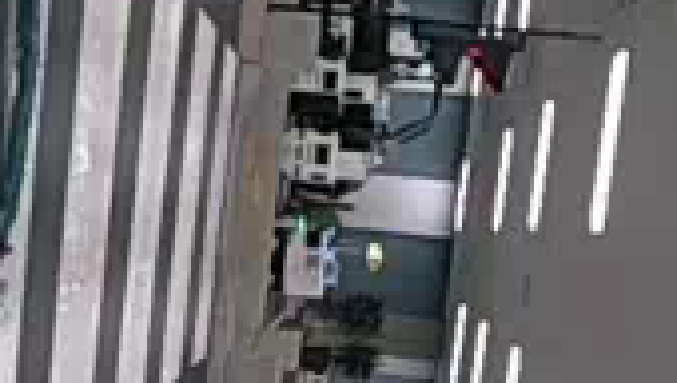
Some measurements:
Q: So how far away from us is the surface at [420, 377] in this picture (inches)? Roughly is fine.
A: 556 in.
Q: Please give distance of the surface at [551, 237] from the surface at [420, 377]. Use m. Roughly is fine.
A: 6.71 m.
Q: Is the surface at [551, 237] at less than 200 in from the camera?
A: No.
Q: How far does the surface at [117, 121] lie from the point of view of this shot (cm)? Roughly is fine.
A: 356 cm.
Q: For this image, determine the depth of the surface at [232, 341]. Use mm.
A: 6868 mm.
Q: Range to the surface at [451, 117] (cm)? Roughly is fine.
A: 1441 cm.
